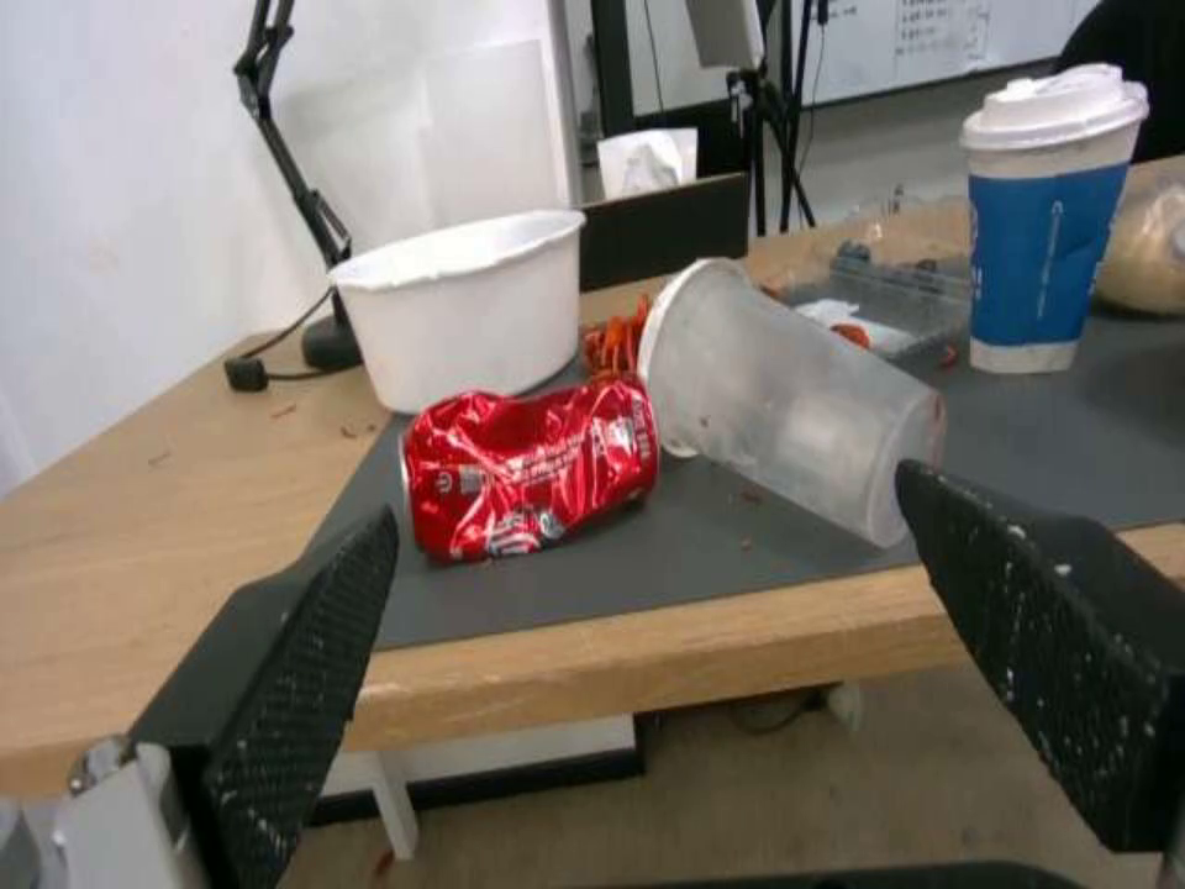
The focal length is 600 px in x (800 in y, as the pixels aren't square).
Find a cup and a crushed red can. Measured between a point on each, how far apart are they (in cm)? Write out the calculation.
Cup: at (1051, 140), depth ≈ 32.1 cm
Crushed red can: at (504, 473), depth ≈ 31.5 cm
Offset in the image plane ≈ 32.4 cm
Depth offset = 32.1 - 31.5 = 0.6 cm
Total distance = √(offset in the image plane² + depth offset²) = √(32.4² + 0.6²) = 32.4 cm
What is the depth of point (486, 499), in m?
0.312
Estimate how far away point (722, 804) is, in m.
1.139
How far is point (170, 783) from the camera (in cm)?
6.4
